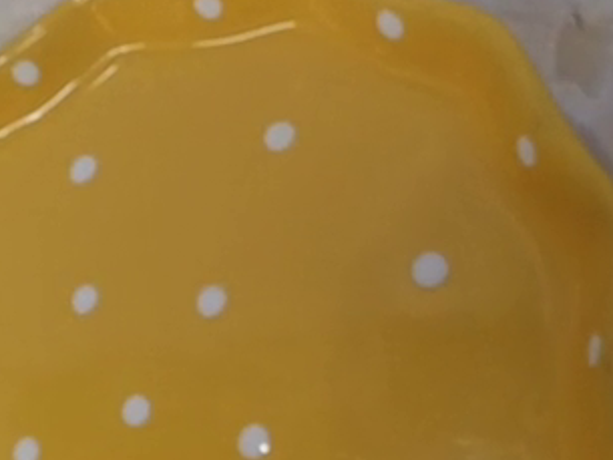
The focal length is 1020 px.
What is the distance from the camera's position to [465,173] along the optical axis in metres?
0.205

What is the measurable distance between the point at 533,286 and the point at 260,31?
0.089 metres

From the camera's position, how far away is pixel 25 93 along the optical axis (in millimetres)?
248

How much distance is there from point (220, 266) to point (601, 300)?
0.082 metres

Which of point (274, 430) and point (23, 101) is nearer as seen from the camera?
point (274, 430)

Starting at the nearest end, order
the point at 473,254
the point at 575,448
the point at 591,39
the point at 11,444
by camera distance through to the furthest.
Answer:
1. the point at 575,448
2. the point at 473,254
3. the point at 11,444
4. the point at 591,39

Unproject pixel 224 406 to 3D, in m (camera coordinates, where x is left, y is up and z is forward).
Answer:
(0.017, -0.036, 0.205)

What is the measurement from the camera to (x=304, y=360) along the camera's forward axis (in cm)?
20.3

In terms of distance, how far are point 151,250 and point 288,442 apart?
0.056 metres

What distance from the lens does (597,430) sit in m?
0.169

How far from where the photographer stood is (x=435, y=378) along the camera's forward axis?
19.2 centimetres

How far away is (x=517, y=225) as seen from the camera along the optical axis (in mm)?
197

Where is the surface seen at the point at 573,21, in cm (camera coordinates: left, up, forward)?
(-6.6, 5.1, 24.6)

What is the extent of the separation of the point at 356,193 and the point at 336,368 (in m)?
0.037

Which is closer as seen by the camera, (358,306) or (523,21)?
(358,306)

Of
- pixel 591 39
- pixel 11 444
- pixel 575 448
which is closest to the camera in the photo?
pixel 575 448

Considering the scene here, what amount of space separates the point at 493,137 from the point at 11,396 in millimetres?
120

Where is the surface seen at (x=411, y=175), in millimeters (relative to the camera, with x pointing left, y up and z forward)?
(-21, 11, 209)

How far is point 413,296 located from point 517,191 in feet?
0.094

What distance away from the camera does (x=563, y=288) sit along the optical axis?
0.618 feet

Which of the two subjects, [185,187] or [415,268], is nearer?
[415,268]

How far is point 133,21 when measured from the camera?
241 mm

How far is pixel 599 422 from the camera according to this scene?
169 mm
